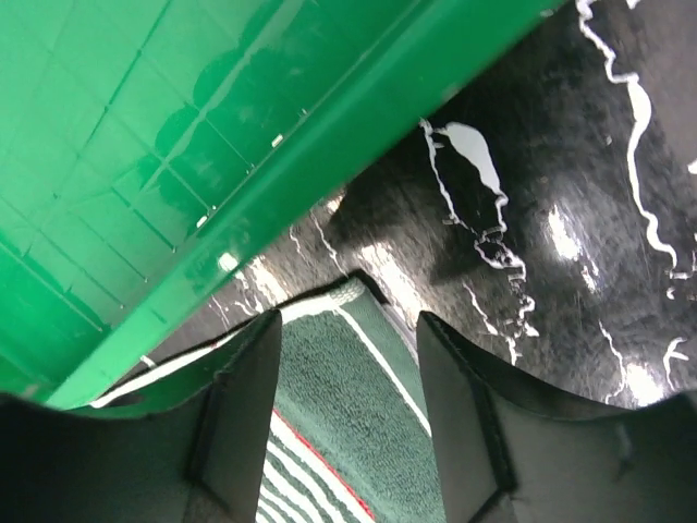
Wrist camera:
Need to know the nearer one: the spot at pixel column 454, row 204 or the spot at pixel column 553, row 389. The spot at pixel column 553, row 389.
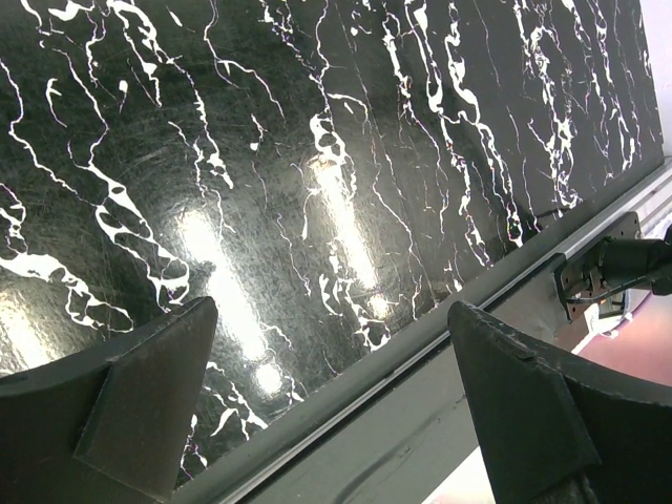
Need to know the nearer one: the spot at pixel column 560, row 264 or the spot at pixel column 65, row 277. The spot at pixel column 65, row 277.
